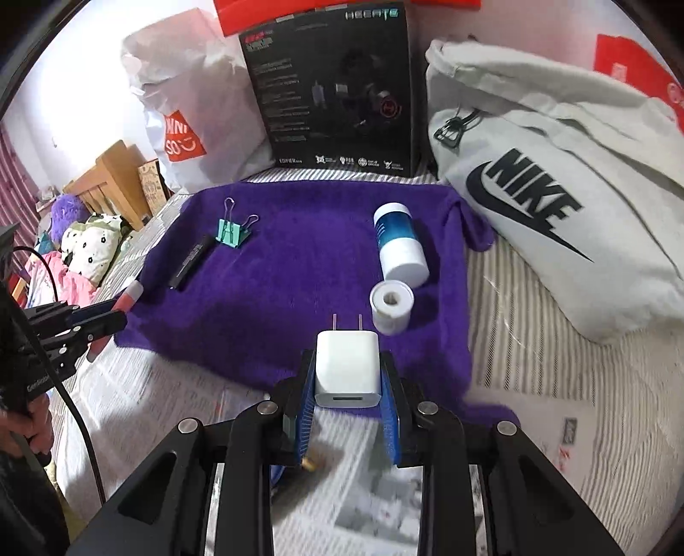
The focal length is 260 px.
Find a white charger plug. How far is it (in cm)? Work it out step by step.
Position in the image: (347, 356)
Edge pixels: (316, 361), (379, 361)
Span in pixels = 379 - 316 = 63 px
Real span ~ 2.6 cm
Distance from the camera = focal length * real span / span in pixels = 260 * 2.6 / 63 = 10.7 cm
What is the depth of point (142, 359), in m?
0.209
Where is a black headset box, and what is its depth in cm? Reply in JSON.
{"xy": [328, 72], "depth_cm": 22.2}
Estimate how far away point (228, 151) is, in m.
0.314
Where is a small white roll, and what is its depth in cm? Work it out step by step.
Position in the image: (390, 298)
Edge pixels: (389, 280), (397, 333)
Span in pixels = sqrt((397 - 389)**2 + (333 - 280)**2) = 54 px
Real span ~ 3.9 cm
Distance from the camera = focal length * real span / span in pixels = 260 * 3.9 / 54 = 18.8 cm
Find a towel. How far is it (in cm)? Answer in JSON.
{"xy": [257, 303], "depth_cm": 22.5}
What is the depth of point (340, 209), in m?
0.272
